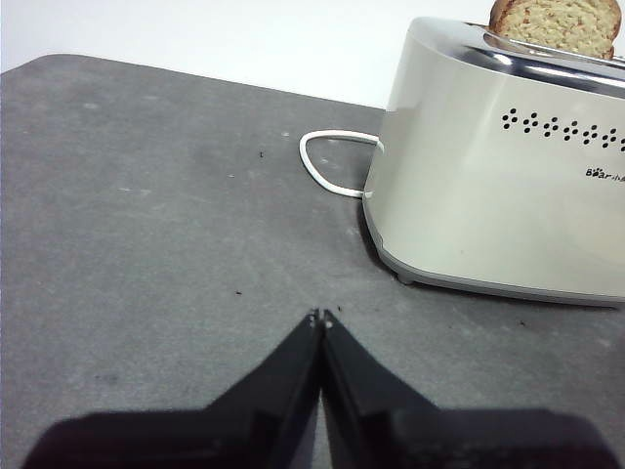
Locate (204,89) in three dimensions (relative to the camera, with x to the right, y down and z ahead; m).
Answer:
(-0.177, -0.224, 0.682)

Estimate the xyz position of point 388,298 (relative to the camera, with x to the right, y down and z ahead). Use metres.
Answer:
(0.053, 0.049, 0.341)

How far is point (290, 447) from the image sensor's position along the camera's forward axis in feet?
0.273

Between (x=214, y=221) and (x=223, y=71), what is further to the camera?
(x=223, y=71)

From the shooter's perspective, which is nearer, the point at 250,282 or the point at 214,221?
the point at 250,282

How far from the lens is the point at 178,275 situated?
0.315 meters

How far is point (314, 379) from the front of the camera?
110 mm

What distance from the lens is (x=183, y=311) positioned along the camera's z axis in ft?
0.944

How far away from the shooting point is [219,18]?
0.695m

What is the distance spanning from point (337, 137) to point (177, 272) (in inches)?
14.41

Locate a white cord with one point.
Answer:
(311, 167)

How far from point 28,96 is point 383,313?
0.491 m

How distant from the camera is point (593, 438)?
0.053m

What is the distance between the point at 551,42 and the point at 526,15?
0.030 metres

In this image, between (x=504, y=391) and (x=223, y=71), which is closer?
(x=504, y=391)

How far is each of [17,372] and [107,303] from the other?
63 mm

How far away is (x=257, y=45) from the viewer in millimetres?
722

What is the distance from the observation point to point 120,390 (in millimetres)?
234
